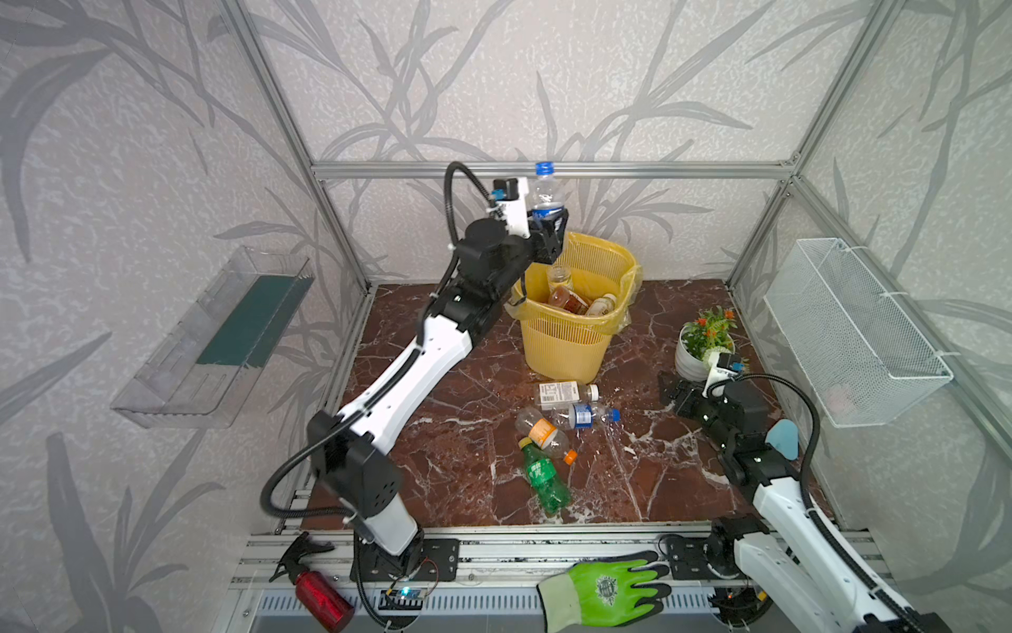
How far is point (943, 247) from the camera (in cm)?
64.6
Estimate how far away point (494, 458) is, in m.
0.883
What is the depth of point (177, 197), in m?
0.624
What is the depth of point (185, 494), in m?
0.639
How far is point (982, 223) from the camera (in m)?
0.592
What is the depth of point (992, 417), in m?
0.549
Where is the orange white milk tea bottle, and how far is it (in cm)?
(602, 306), 93.1 cm
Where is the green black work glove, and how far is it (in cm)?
(602, 593), 70.5 cm
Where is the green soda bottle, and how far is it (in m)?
(555, 498), 0.773 m
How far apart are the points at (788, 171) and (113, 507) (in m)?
1.424
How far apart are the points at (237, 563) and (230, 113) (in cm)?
86.2
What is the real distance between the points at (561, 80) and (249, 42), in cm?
60.9
